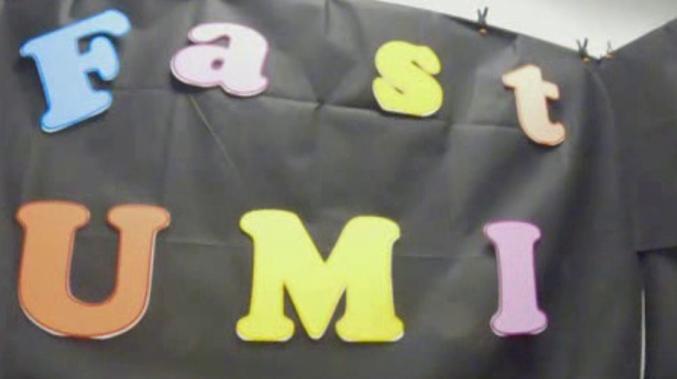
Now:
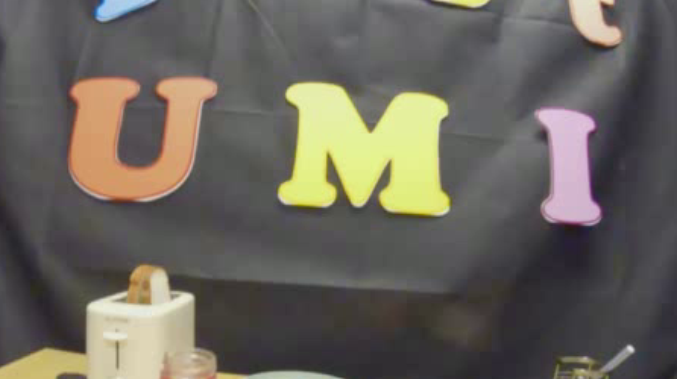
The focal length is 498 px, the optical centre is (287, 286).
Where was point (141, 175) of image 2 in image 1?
[96, 311]
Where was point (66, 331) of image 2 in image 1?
out of view
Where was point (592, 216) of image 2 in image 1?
[539, 324]
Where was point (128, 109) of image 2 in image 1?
[78, 238]
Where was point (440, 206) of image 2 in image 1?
[395, 332]
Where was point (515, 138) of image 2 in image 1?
[464, 255]
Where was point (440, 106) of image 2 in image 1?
[393, 229]
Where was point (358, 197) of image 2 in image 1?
[316, 329]
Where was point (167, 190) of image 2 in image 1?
[124, 327]
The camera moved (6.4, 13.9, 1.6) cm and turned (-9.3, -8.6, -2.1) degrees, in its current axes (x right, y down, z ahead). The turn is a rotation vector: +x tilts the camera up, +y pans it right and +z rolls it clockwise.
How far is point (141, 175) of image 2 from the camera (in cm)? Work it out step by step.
In image 1: (96, 311)
Lens distortion: too large to triangulate
Depth ~ 93.5 cm
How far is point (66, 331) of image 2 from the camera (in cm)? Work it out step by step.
In image 1: out of view, so can't triangulate
Depth ~ 95.1 cm
